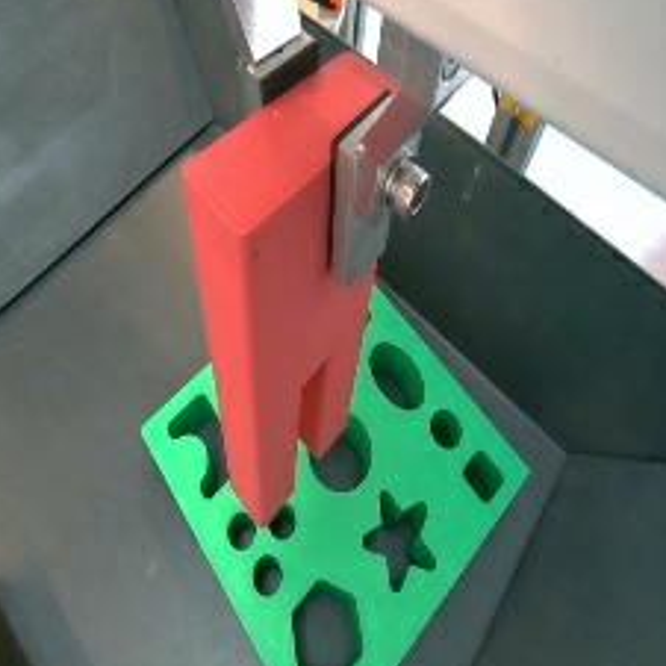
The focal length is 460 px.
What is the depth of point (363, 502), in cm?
36.2
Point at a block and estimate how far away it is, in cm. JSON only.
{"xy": [284, 337], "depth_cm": 15.4}
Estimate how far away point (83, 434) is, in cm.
43.2
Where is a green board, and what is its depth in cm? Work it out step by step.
Position in the image: (419, 481)
Edges: (216, 568), (488, 422)
Apparent size = √((488 − 216)² + (568 − 422)²) = 309 px
Physical size ≈ 23.9 cm
Distance = focal length × physical size / apparent size = 460 × 23.9 / 309 = 35.6 cm
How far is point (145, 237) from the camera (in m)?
0.522
